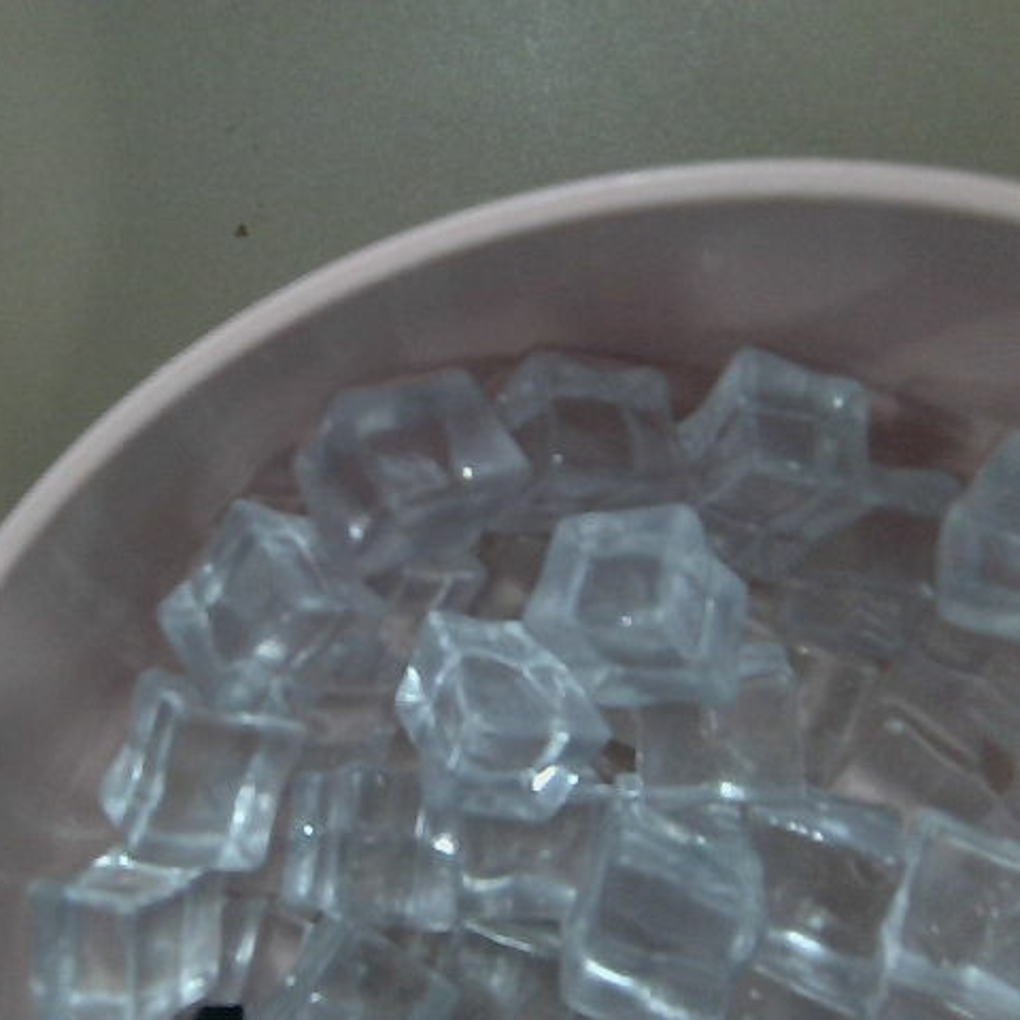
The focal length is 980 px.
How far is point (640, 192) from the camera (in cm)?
9.4
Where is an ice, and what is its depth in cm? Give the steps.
Position in the image: (638, 604)
Opposite edges: (525, 608), (746, 602)
Size in the image = sqrt((746 - 525)^2 + (608 - 602)^2) = 221 px
True size: about 3.3 cm
Distance = focal length * true size / size in the image = 980 * 3.3 / 221 = 14.6 cm
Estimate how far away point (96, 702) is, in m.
0.140
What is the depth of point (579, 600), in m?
0.140
